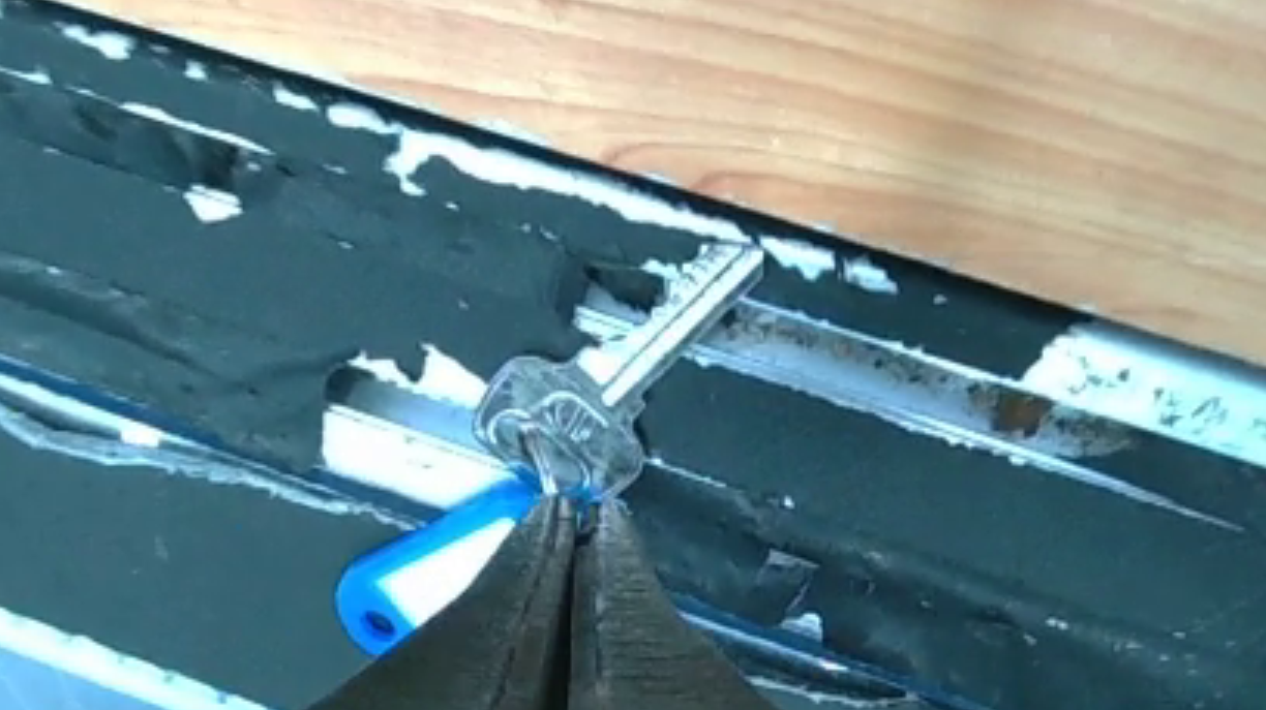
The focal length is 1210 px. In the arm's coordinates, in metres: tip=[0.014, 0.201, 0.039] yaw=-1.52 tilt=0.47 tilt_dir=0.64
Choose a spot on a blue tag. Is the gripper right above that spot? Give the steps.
Blue tag: at (414, 575)
Going straight down, the gripper lands at: (618, 457)
Error right in the image ≈ -0.035 m
Error up in the image ≈ -0.030 m
Image right, in the arm's axes = (cos(yaw), sin(yaw)) = (cos(-1.52), sin(-1.52)) = (0.051, -0.999)
Image up, in the arm's axes = (-sin(yaw), cos(yaw)) = (0.999, 0.051)
Move = error right × image right + error up × image up = -0.035 × (0.051, -0.999) + (-0.030) × (0.999, 0.051) = (-0.032, 0.033) m
New position = tip + move = (0.014, 0.201) + (-0.032, 0.033) = (-0.018, 0.234) m
Length of the move = √((-0.032)² + 0.033²) = 0.046 m
Lined up (within 0.02 m)? 0.046 ≥ 0.02, so no
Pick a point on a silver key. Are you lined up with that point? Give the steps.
Silver key: at (553, 420)
Going straight down, the gripper lands at: (618, 457)
Error right in the image ≈ -0.009 m
Error up in the image ≈ 0.005 m
Image right, in the arm's axes = (cos(yaw), sin(yaw)) = (cos(-1.52), sin(-1.52)) = (0.051, -0.999)
Image up, in the arm's axes = (-sin(yaw), cos(yaw)) = (0.999, 0.051)
Move = error right × image right + error up × image up = -0.009 × (0.051, -0.999) + 0.005 × (0.999, 0.051) = (0.005, 0.009) m
New position = tip + move = (0.014, 0.201) + (0.005, 0.009) = (0.019, 0.210) m
Length of the move = √(0.005² + 0.009²) = 0.010 m
Lined up (within 0.02 m)? 0.010 < 0.02, so yes
